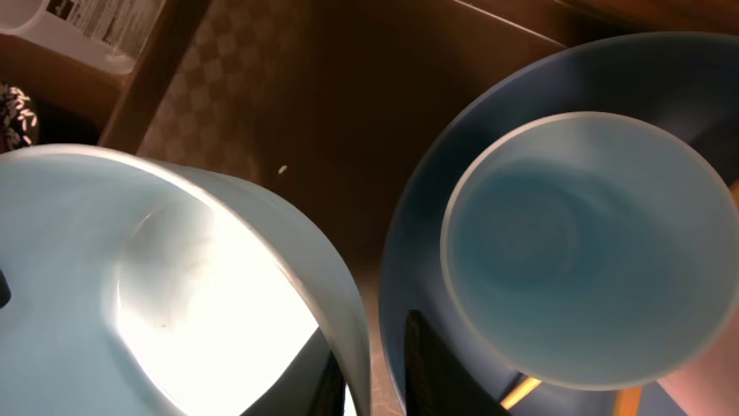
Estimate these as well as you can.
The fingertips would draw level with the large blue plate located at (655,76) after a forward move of eight centimetres.
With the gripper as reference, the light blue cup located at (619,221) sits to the right.
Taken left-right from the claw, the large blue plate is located eleven centimetres right.
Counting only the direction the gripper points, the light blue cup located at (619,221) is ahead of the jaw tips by six centimetres.
